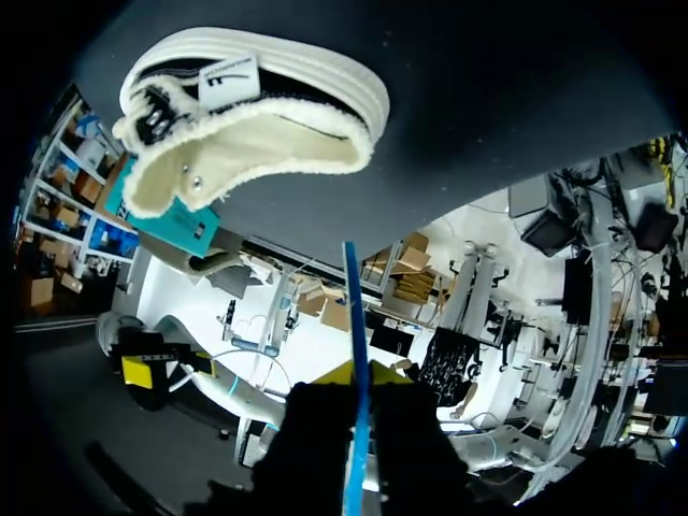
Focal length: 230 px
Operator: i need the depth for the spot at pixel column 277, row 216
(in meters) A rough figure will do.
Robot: 0.44 m
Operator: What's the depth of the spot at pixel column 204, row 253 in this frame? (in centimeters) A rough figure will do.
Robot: 63 cm
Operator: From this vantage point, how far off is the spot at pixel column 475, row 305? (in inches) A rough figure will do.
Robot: 62 in
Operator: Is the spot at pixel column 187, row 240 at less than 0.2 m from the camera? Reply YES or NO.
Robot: NO
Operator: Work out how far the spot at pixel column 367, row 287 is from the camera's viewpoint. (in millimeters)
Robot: 1460 mm
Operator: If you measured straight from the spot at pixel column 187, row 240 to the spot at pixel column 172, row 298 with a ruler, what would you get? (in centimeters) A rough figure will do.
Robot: 359 cm
